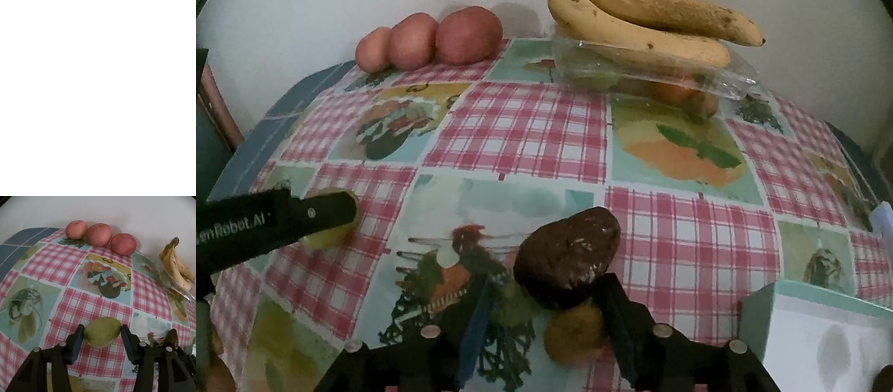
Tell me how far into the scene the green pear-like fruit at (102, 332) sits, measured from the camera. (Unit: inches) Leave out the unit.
3.7

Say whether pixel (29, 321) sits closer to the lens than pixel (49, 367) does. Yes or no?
No

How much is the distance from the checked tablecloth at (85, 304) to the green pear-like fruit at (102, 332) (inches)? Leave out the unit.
2.5

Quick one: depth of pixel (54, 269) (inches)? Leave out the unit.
6.6

